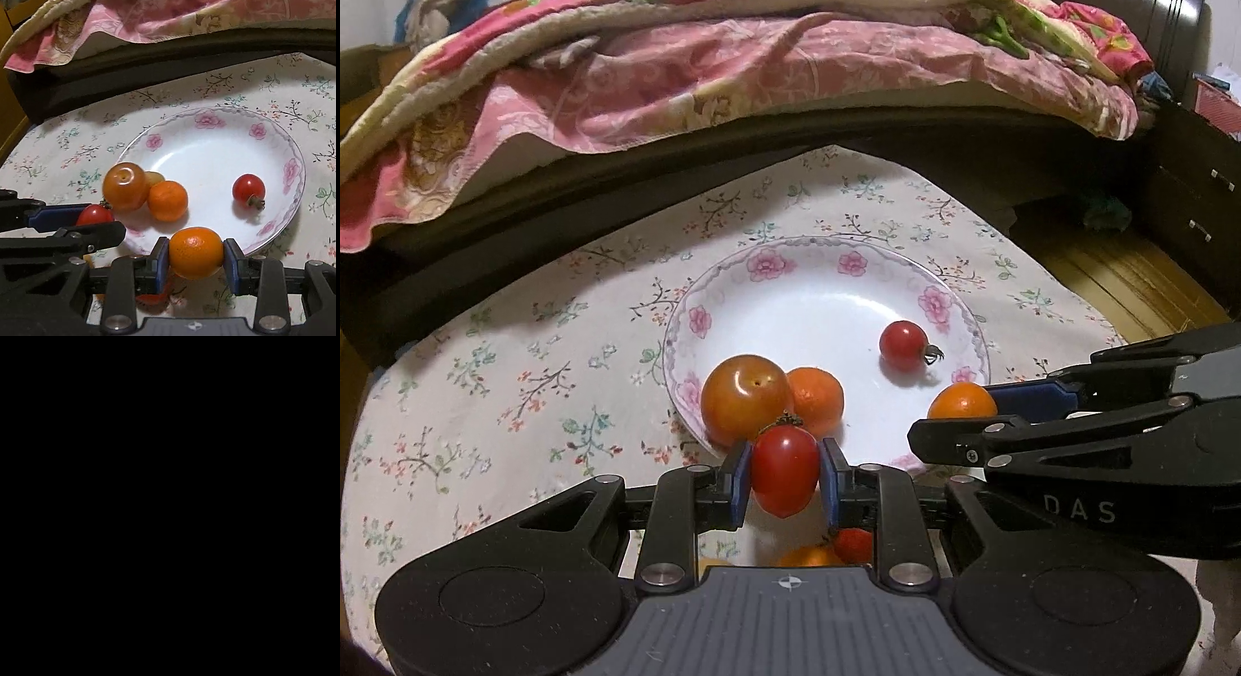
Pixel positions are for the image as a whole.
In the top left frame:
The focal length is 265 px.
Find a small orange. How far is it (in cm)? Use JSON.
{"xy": [196, 252], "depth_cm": 12.9}
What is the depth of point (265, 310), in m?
0.06
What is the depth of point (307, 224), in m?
0.21
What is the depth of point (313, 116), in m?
0.29
